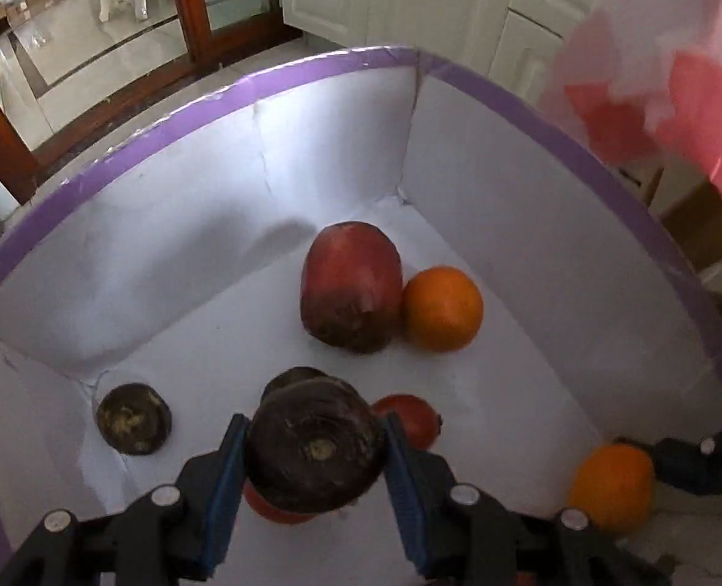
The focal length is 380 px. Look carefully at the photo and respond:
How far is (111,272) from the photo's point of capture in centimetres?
14.9

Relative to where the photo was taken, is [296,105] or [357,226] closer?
[296,105]

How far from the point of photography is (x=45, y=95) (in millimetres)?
1040

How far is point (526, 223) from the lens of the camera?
0.612ft

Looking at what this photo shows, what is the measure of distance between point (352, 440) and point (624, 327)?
0.506 ft

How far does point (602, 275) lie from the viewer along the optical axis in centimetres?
15.9

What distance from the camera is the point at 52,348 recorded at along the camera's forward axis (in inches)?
5.60

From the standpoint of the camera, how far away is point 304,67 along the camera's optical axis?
145 millimetres

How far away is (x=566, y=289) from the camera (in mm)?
185

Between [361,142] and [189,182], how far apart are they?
9.8 cm

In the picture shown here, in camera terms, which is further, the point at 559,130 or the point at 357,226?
the point at 357,226

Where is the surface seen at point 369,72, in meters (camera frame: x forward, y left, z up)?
(0.164, -0.007, 0.109)

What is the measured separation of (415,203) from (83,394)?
24.8 cm

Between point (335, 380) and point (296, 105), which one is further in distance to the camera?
point (296, 105)

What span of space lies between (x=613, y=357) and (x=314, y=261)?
0.569ft

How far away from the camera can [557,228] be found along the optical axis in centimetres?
17.0

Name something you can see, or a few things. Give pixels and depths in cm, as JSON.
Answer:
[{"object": "dark fruit", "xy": [314, 450], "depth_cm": 9.5}]

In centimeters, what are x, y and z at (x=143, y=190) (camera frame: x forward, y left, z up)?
(13.6, 9.0, 4.6)
